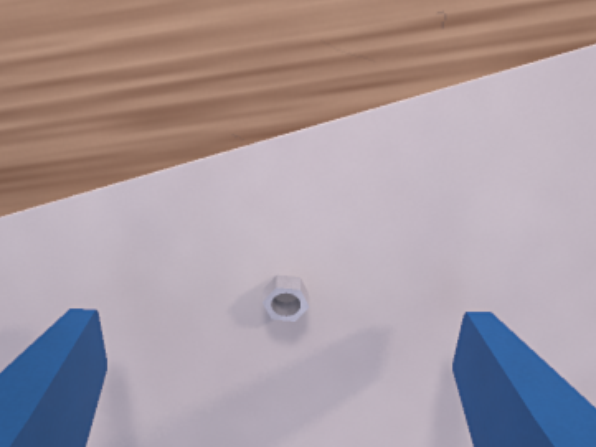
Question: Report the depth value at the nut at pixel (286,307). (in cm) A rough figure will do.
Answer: 14

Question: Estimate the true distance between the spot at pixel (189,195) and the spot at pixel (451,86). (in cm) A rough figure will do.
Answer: 6

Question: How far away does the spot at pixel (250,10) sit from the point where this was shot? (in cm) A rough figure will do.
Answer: 10

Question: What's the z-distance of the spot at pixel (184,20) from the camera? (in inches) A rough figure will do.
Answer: 4

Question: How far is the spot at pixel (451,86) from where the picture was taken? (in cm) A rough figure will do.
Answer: 11

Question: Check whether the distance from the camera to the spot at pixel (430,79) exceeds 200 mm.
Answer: nope

